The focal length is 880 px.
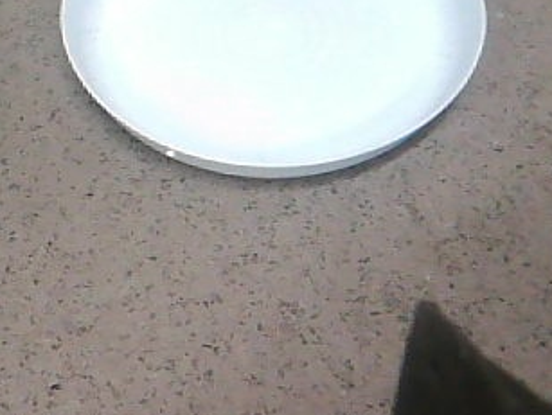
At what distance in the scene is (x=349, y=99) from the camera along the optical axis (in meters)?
0.38

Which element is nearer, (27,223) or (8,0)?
(27,223)

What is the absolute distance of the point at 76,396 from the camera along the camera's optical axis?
300mm

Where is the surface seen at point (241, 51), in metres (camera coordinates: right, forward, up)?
(-0.015, 0.390, 0.069)

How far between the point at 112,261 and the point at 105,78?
87mm

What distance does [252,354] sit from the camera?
0.31m

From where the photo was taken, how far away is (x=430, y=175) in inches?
14.20

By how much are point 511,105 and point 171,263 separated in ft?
0.52

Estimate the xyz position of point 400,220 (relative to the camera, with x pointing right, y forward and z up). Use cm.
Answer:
(4.7, 34.8, -0.5)

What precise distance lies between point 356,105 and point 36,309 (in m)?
0.16

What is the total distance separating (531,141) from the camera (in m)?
0.37

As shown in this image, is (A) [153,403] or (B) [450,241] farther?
(B) [450,241]

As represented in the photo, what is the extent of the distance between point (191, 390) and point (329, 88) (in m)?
0.14

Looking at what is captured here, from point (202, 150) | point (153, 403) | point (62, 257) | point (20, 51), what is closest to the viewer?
point (153, 403)

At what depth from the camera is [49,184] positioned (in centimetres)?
35.0

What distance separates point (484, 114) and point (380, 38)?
5.6 cm

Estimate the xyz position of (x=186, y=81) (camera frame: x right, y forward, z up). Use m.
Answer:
(-0.039, 0.378, 0.054)

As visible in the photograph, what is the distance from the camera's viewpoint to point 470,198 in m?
0.35

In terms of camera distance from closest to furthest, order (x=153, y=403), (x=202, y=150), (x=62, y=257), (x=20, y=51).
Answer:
1. (x=153, y=403)
2. (x=62, y=257)
3. (x=202, y=150)
4. (x=20, y=51)

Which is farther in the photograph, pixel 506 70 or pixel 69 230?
pixel 506 70

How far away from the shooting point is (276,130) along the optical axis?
364 mm

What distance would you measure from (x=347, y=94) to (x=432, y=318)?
0.27m

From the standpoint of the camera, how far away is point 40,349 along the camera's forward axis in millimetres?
309
